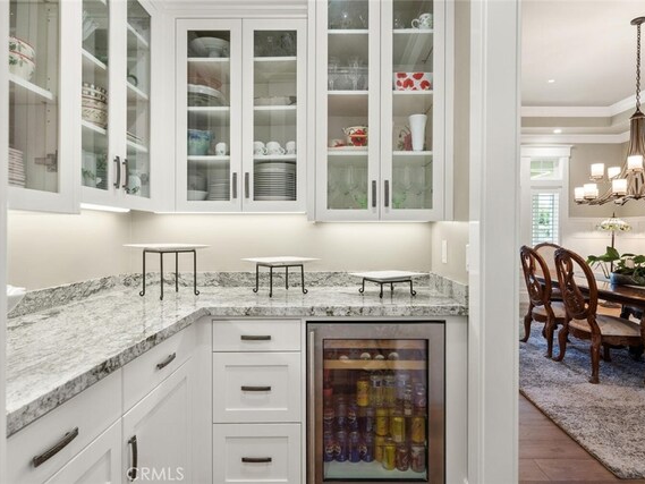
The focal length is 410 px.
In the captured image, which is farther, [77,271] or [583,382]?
[583,382]

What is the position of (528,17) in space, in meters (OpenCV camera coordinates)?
(1.72, -1.87, 3.41)

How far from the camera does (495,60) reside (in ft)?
5.27

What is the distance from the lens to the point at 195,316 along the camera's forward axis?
1.76m

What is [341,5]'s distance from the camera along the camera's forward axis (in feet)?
7.18

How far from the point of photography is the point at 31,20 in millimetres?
1311

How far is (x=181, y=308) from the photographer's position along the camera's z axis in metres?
1.81

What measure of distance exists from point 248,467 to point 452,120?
1.92 metres

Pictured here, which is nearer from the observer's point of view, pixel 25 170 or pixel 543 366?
pixel 25 170

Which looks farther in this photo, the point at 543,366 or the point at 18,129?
the point at 543,366

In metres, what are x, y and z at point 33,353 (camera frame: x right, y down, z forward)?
(-0.79, 0.31, 1.16)

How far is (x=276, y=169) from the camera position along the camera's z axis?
230 cm

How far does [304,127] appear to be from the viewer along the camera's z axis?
2.29m

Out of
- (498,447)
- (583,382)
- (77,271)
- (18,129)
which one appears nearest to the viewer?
(18,129)

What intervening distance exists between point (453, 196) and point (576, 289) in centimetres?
202

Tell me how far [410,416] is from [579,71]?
14.4 ft

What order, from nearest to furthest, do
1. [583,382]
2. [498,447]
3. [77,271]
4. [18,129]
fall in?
[18,129] → [498,447] → [77,271] → [583,382]

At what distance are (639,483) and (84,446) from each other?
2474mm

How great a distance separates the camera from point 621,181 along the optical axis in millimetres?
4233

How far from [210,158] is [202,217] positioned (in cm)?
42

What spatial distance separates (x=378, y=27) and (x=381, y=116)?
1.51 ft

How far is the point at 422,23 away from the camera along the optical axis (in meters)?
2.15

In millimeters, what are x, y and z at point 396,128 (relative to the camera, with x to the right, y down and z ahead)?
(395, -605, 2205)
